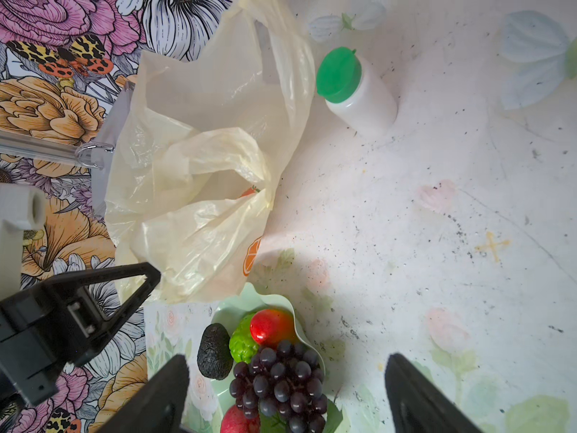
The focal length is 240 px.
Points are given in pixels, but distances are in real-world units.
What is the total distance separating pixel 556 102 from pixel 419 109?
10.5cm

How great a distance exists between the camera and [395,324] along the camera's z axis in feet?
0.909

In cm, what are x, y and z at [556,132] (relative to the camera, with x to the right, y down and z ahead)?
(22.5, -6.6, 21.0)

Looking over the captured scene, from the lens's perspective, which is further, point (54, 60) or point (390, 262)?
point (54, 60)

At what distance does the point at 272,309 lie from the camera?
0.330 m

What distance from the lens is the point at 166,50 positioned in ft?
1.667

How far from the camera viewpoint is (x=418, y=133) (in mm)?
276

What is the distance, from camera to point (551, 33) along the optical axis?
21.7 cm

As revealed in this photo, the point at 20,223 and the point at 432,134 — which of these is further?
the point at 432,134

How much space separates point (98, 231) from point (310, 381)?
81.2 cm

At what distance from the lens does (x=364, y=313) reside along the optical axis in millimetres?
300

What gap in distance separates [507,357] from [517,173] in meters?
0.156

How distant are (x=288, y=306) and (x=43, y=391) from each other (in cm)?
23.0

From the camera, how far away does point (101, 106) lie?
614 millimetres

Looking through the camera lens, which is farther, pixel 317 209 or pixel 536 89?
pixel 317 209

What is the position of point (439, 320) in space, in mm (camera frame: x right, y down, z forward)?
(158, 103, 251)

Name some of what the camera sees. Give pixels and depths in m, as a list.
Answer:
- bottle [356, 94]: 0.228 m

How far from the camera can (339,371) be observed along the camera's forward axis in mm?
316
